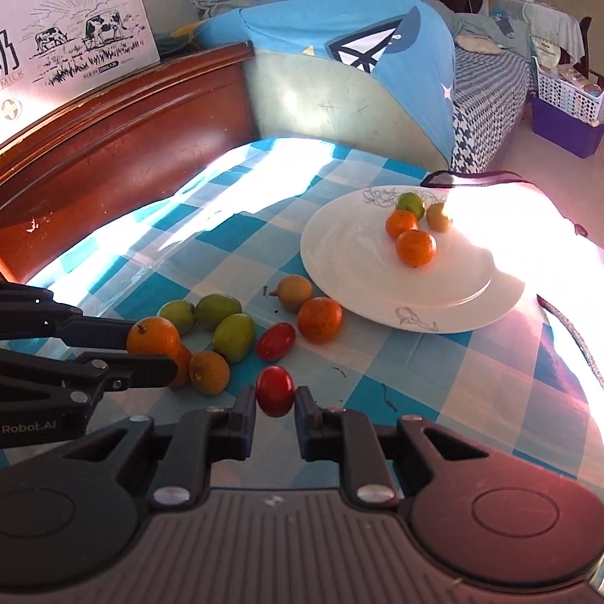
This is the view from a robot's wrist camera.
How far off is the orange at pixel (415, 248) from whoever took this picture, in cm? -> approximately 25.6 cm
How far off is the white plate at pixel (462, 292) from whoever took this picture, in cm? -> approximately 24.0 cm
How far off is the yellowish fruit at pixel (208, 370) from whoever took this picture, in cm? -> approximately 21.8 cm
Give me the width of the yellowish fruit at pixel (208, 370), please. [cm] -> approximately 2.7 cm
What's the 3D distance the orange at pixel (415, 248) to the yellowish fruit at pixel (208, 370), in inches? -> approximately 7.2 in
